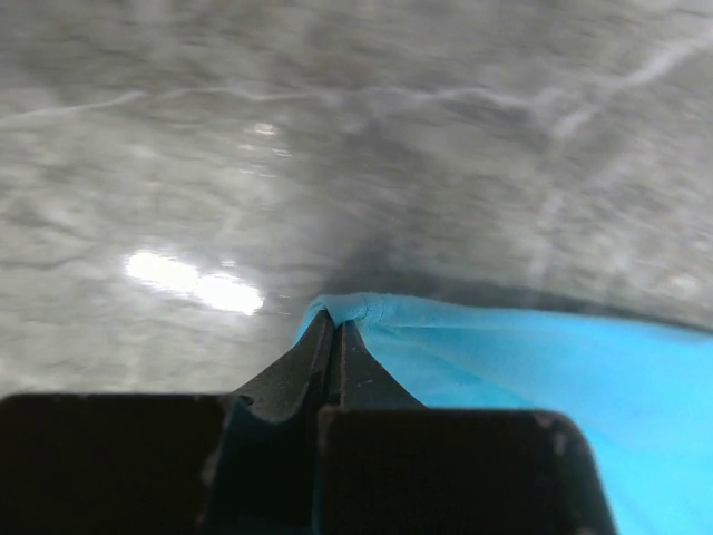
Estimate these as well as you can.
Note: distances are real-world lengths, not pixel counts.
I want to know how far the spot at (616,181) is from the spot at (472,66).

0.082 m

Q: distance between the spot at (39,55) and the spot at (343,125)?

0.115 m

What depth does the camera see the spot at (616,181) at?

0.191 m

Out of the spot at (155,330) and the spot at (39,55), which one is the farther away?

the spot at (155,330)

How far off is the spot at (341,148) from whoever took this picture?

0.177 m

